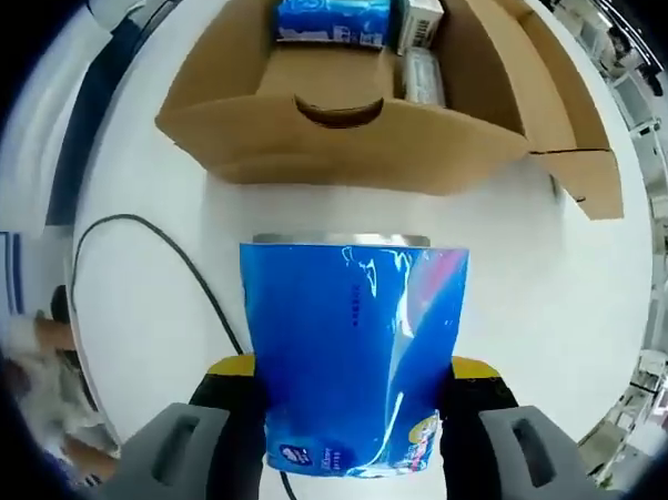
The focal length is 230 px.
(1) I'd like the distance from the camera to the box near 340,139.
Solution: around 8.2 centimeters
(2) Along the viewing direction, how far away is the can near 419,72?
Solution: around 12.5 centimeters
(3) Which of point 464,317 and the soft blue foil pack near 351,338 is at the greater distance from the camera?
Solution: point 464,317
